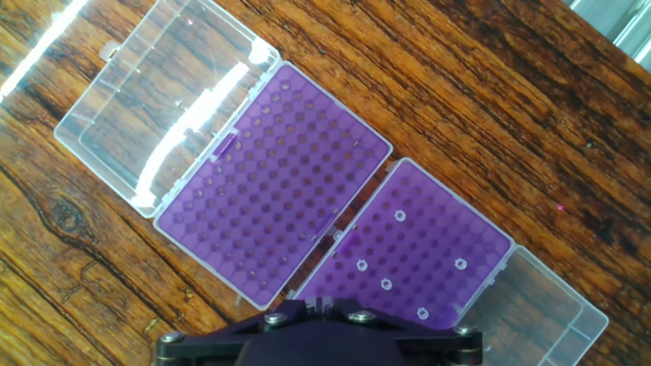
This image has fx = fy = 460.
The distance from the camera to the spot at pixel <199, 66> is 30.7cm.
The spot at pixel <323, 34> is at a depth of 30.9cm.
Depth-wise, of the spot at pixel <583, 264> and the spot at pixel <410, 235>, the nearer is the spot at pixel <410, 235>.
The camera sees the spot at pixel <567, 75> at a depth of 31.3cm.
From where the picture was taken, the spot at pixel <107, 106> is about 30.5cm away.
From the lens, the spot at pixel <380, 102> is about 31.1cm away.
